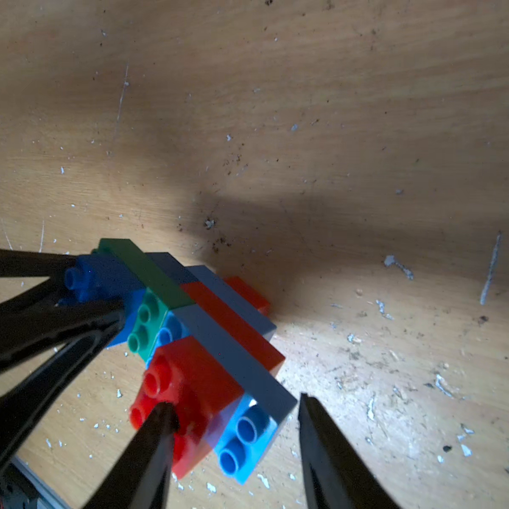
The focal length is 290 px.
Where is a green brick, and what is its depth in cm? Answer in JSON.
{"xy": [152, 311], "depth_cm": 12.6}
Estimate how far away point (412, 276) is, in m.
0.147
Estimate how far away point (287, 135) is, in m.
0.175
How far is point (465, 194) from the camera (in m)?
0.135
